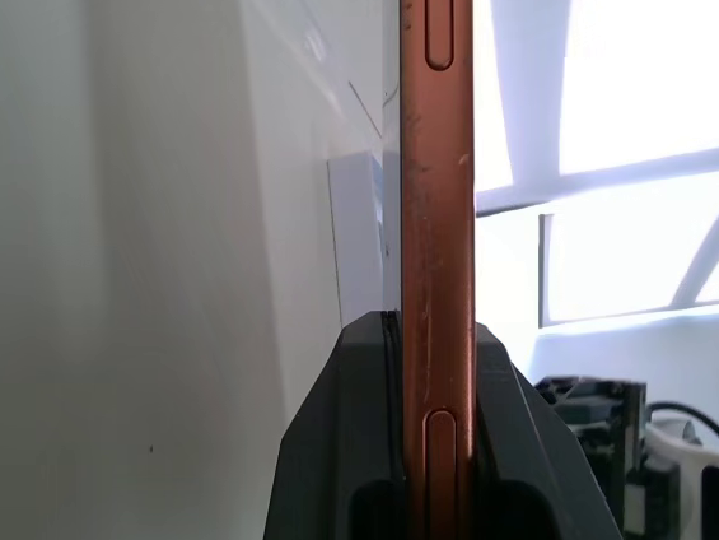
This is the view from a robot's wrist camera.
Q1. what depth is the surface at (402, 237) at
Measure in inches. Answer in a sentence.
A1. Along the camera's viewing axis, the surface at (402, 237) is 2.5 inches out.

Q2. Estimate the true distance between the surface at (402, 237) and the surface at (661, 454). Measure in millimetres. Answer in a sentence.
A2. The distance separating the surface at (402, 237) and the surface at (661, 454) is roughly 224 millimetres.

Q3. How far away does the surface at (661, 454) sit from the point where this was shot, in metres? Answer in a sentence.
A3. From where the picture was taken, the surface at (661, 454) is about 0.223 metres away.

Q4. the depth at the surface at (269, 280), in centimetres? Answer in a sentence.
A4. The range from the camera to the surface at (269, 280) is 17.7 centimetres.

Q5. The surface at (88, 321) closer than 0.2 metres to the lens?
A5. yes

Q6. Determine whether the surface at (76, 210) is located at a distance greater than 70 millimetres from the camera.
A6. yes

